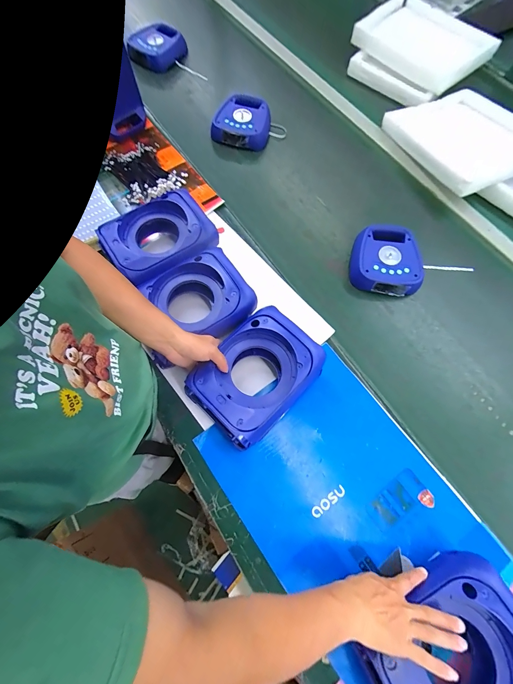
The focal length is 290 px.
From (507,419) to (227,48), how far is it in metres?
1.267

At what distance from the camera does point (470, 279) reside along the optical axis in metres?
0.683

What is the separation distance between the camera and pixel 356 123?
2.702ft

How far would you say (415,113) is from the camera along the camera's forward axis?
0.791m

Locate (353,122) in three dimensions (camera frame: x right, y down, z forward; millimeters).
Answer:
(275, -619, 815)

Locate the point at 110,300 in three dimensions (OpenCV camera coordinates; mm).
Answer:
(-212, -61, 417)

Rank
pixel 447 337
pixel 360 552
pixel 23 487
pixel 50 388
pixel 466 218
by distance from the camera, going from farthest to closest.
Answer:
pixel 466 218 → pixel 447 337 → pixel 360 552 → pixel 50 388 → pixel 23 487

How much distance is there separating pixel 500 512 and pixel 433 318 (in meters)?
0.393

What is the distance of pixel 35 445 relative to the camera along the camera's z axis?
0.704ft

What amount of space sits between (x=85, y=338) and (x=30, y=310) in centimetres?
7.8

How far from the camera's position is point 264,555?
1.626ft

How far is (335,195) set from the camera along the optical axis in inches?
31.32

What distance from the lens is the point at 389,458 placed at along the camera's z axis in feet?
1.815

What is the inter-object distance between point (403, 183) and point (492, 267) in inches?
12.10

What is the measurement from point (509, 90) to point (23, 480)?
1.330 m

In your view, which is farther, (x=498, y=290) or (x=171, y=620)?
(x=498, y=290)

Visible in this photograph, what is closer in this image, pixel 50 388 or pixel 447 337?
pixel 50 388

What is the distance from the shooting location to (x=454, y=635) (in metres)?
0.368

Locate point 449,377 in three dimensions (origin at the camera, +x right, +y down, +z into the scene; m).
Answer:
(0.412, 0.075, 0.617)

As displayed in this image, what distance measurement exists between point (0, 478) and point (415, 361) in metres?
0.678

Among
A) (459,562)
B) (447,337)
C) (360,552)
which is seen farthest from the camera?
(447,337)

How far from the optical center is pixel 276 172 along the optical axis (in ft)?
2.532

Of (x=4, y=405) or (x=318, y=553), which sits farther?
(x=318, y=553)
